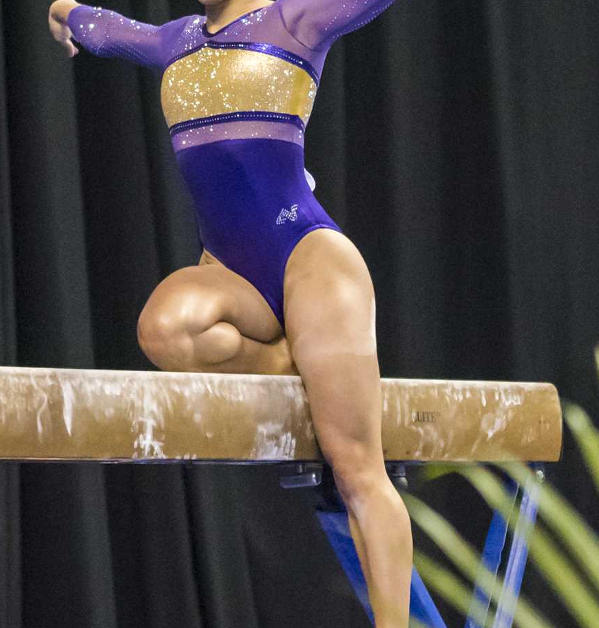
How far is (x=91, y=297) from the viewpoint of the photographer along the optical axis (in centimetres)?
984

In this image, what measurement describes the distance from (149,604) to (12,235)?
4.26 feet

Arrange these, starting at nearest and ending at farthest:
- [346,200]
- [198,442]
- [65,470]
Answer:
[198,442], [65,470], [346,200]

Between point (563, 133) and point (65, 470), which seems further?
point (563, 133)

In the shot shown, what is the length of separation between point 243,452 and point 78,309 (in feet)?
14.8

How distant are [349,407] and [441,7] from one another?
6.73 m

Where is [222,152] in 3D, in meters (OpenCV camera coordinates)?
(-0.13, -0.28, 5.03)

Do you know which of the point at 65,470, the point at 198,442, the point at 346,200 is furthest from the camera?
the point at 346,200

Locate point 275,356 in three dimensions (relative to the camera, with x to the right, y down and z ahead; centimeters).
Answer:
(-4, 7, 517)

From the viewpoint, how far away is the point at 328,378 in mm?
4817

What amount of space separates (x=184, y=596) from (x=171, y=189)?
137 cm

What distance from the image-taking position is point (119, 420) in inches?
179

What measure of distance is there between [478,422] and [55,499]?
3919mm

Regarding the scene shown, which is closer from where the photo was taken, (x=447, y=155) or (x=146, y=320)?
(x=146, y=320)

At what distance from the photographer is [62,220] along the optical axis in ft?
30.3

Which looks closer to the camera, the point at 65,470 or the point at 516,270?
the point at 65,470

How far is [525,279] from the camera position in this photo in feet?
37.1

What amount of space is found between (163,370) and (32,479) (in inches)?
169

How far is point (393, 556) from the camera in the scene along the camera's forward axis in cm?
477

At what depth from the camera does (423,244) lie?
36.5ft

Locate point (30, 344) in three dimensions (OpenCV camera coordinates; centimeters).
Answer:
(-86, 10, 936)

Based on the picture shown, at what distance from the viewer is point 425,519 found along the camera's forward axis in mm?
8059

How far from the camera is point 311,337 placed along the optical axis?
16.0 feet
